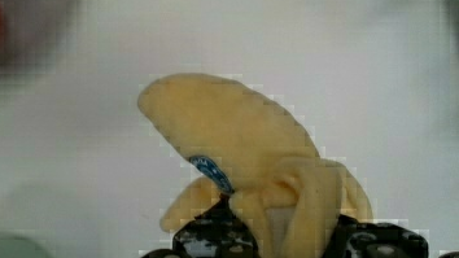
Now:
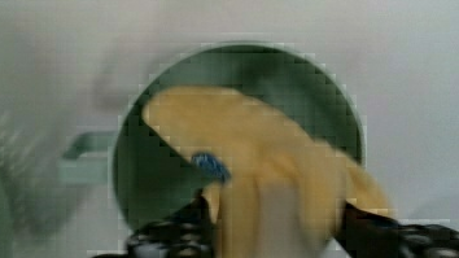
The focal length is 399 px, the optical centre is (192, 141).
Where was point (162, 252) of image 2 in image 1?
on the gripper
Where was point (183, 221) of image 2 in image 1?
on the gripper
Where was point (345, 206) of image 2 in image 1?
moved
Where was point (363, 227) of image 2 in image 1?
on the gripper
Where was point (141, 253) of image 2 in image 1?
on the gripper
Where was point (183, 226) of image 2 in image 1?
on the gripper
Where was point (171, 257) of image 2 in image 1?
on the gripper
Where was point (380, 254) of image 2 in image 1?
on the gripper
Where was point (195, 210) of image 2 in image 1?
on the gripper
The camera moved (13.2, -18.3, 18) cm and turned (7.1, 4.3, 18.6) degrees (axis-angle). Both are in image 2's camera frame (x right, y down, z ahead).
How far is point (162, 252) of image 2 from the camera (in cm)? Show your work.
In image 1: it moves with the camera, so can't triangulate
Depth ≈ 10.8 cm
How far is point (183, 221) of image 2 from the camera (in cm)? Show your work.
In image 1: it moves with the camera, so can't triangulate
Depth ≈ 13.3 cm
